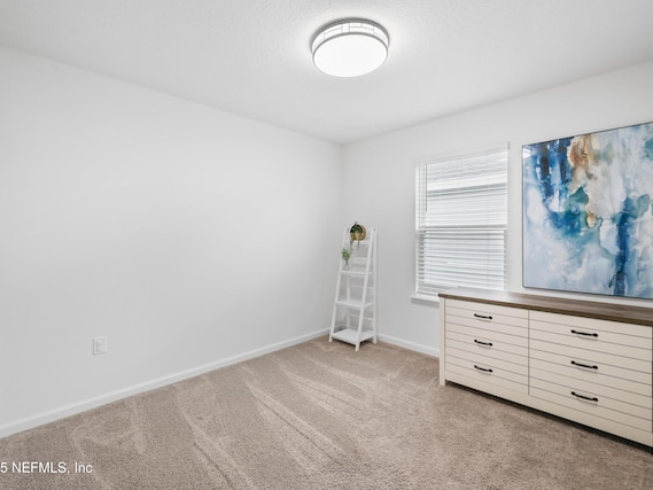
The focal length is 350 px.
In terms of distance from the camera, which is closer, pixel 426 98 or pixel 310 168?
pixel 426 98

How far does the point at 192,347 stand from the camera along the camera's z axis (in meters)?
3.03

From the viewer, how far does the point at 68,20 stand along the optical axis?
191cm

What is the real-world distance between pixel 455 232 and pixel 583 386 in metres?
1.62

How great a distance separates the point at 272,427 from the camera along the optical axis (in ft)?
7.32

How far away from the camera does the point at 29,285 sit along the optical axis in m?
2.25

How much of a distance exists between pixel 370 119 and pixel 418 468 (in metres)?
2.89

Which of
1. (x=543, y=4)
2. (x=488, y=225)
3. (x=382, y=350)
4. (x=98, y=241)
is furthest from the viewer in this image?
(x=382, y=350)

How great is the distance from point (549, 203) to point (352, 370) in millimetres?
2123

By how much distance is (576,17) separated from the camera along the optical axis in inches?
71.8

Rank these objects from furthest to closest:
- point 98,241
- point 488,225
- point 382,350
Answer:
1. point 382,350
2. point 488,225
3. point 98,241

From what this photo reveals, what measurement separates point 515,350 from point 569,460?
0.69 meters

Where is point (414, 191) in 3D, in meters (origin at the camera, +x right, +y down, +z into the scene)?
(0.92, -0.56, 3.61)

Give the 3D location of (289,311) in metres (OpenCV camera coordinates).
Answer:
(-0.40, 0.73, 3.82)

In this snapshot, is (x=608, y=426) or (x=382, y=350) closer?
(x=608, y=426)

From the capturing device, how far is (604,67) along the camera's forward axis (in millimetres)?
2342

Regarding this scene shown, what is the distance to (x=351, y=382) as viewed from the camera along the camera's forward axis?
9.44 ft

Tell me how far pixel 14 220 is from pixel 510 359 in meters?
3.38

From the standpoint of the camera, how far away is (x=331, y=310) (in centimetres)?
427

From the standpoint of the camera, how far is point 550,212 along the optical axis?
2661 mm

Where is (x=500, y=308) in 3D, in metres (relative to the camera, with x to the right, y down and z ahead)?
(1.26, 0.45, 2.48)

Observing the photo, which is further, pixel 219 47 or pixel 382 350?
pixel 382 350

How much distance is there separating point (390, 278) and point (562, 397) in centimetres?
193
